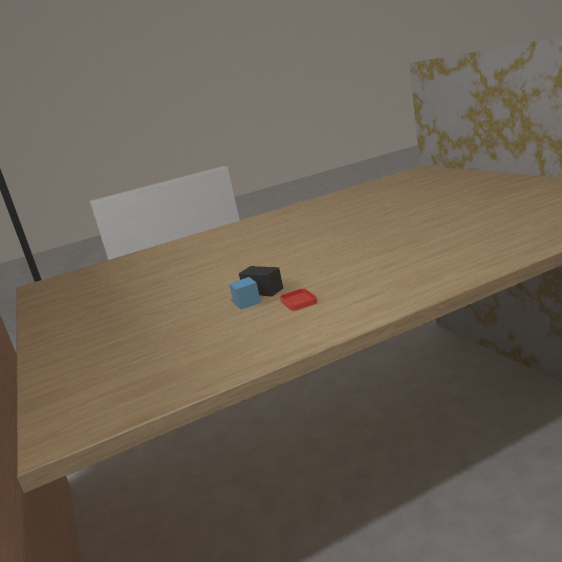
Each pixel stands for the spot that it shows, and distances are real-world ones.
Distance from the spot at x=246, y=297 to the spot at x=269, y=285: 5.7 centimetres
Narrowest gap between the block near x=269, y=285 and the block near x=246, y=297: 0.7 centimetres
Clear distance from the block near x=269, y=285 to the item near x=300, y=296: 3.4 centimetres
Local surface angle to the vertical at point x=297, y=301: 85 deg
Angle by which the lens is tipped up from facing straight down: 70 deg
